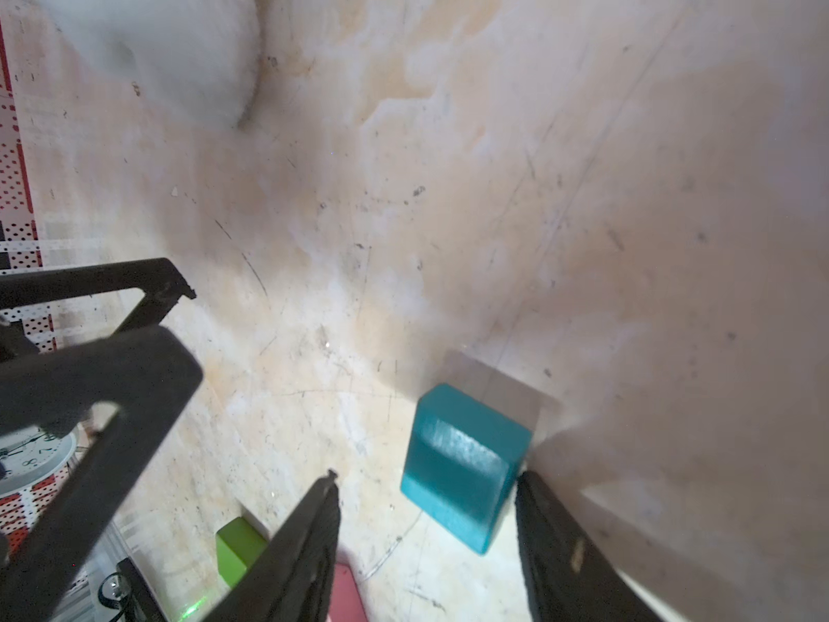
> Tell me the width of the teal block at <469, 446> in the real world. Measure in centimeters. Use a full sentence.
A grasp on the teal block at <469, 446> requires a jaw opening of about 3.0cm.
